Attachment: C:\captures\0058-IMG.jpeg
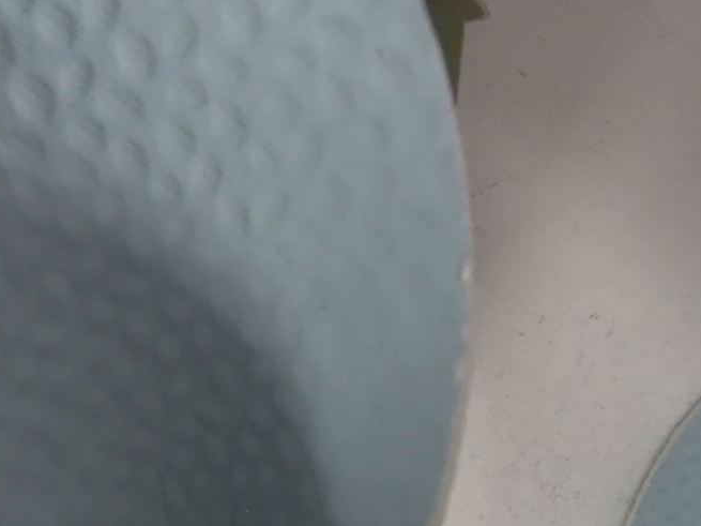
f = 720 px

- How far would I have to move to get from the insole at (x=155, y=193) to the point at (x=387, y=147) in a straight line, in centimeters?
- 2.0 cm
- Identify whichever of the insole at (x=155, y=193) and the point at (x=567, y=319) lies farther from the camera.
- the point at (x=567, y=319)
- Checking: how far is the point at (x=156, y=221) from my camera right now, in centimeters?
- 5.9 cm
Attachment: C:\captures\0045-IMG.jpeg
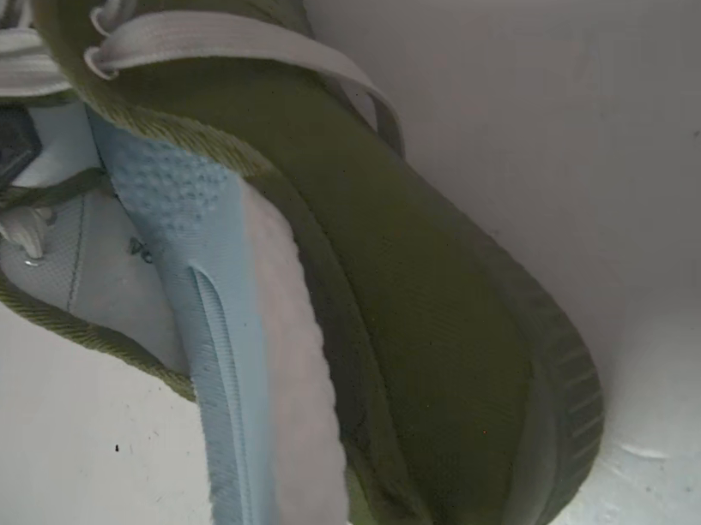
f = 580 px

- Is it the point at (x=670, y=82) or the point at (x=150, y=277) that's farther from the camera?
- the point at (x=150, y=277)
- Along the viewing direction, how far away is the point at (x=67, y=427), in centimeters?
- 31.4 cm
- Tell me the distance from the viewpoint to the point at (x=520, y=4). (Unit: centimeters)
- 15.8 cm
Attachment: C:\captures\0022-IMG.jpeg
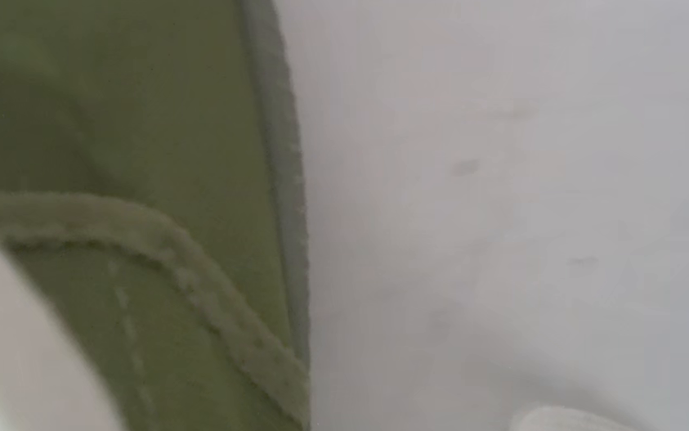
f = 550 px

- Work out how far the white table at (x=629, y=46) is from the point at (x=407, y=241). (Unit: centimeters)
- 5.1 cm
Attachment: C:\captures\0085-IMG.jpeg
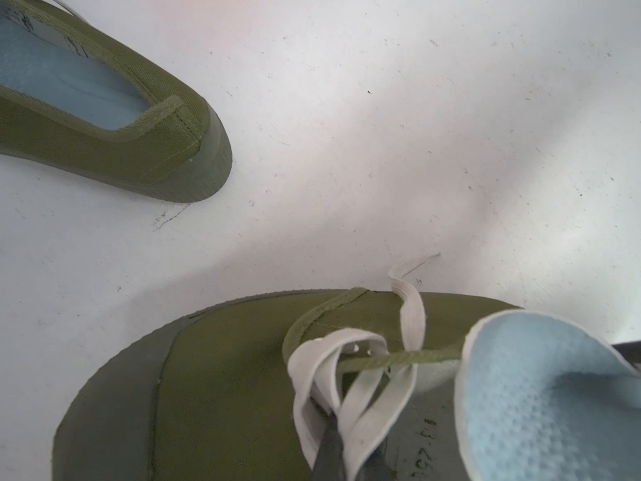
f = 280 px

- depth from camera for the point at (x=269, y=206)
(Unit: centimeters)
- 21.6 cm
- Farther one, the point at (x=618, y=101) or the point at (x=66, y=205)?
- the point at (x=618, y=101)
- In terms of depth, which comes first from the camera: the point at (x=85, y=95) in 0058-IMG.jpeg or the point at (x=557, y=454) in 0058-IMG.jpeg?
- the point at (x=85, y=95) in 0058-IMG.jpeg
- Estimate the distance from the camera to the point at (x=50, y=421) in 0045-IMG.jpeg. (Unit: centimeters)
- 32.7 cm
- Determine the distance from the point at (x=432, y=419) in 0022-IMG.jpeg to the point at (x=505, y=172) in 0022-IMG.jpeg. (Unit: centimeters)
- 4.8 cm
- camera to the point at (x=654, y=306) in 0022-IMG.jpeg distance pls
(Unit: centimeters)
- 11.5 cm
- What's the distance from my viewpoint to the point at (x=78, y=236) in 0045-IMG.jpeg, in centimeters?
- 16.4 cm
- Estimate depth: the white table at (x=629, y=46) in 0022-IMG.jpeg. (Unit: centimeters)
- 11.1 cm
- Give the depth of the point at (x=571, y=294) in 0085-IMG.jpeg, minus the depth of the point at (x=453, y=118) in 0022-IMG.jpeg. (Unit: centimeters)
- 11.7 cm
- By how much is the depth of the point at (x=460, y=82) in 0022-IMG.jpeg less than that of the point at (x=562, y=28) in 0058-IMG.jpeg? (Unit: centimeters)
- 10.3 cm
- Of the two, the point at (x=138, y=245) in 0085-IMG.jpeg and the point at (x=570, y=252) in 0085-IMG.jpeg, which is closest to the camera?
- the point at (x=138, y=245) in 0085-IMG.jpeg
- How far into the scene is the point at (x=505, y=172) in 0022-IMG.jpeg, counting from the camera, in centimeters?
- 11.3 cm
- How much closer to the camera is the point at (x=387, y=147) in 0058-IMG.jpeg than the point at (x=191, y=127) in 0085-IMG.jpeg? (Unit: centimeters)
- 9.3 cm
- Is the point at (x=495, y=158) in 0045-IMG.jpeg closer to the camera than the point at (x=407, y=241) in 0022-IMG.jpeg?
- no
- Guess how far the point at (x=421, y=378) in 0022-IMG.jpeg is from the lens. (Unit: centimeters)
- 11.8 cm
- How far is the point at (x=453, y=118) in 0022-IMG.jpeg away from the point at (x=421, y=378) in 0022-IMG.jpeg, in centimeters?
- 4.9 cm
